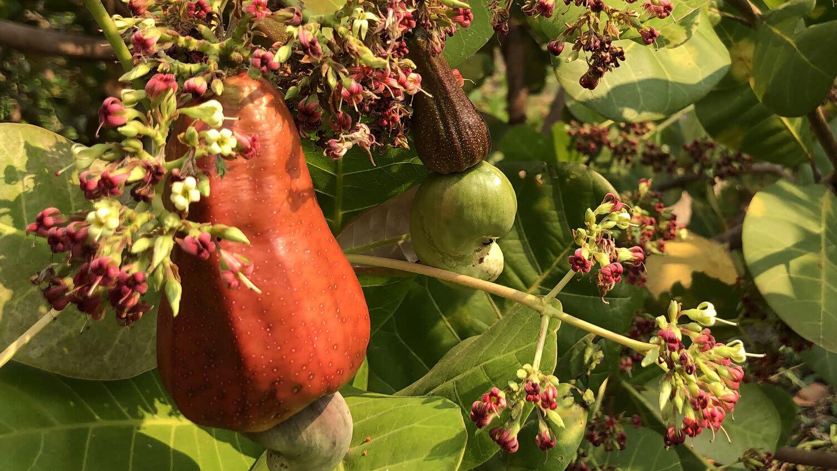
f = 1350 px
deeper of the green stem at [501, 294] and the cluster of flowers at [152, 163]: The green stem.
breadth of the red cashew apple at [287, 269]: 4 cm.
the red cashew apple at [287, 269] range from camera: 33 cm.
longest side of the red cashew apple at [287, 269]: 9 cm.
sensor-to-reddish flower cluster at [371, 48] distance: 33 cm.
